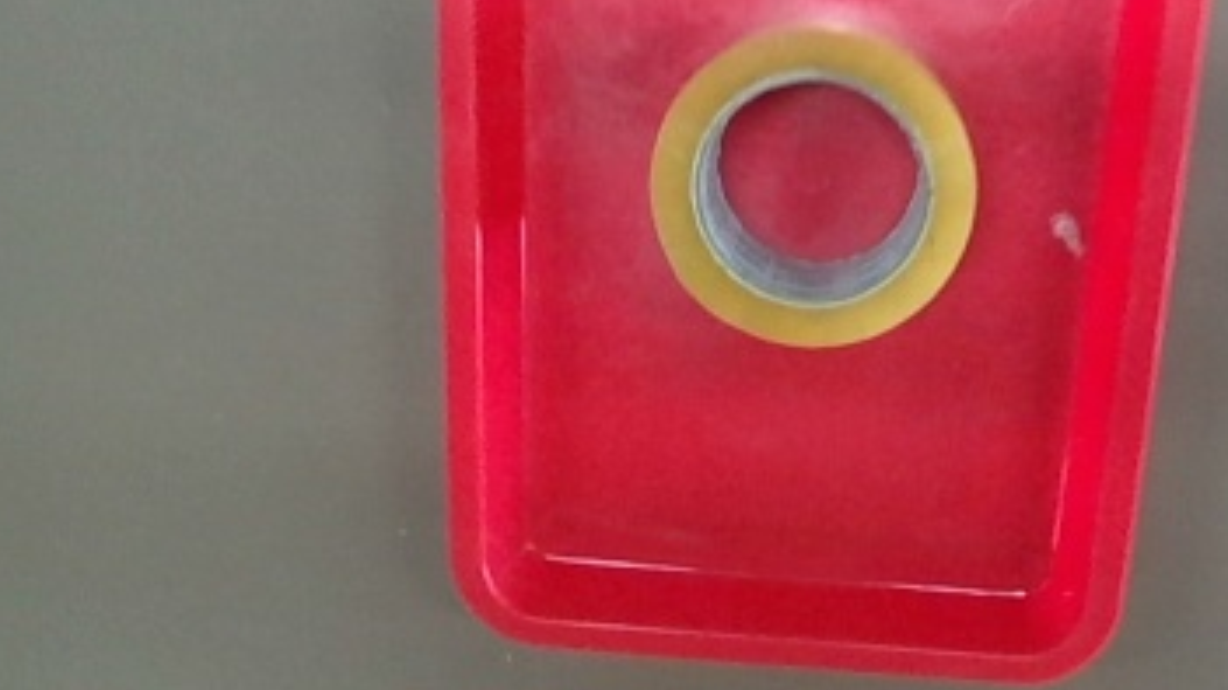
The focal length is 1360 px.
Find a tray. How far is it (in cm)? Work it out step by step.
Pixel: (1096, 478)
Opposite edges: (444, 193), (1173, 247)
Apparent size = sqrt((1173 - 444)**2 + (247 - 193)**2) = 731 px
True size ~ 26.6 cm
Distance from the camera = focal length * true size / apparent size = 1360 * 26.6 / 731 = 49.5 cm
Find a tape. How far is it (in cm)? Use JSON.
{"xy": [813, 187], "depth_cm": 51.6}
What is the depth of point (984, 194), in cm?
51.3
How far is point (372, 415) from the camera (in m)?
0.554
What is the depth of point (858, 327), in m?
0.481
